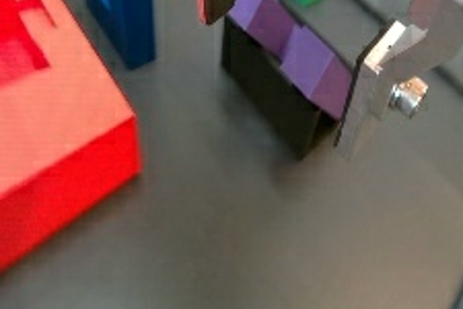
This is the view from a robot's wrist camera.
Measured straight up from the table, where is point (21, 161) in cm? 5.3
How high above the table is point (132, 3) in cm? 5.5
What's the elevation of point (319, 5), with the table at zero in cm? 0.0
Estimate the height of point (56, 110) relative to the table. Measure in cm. 5.3
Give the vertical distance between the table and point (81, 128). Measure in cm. 5.3
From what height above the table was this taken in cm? 22.3
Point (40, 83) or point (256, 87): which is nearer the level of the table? point (256, 87)
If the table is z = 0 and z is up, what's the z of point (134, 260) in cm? 0.0
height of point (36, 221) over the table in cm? 2.2
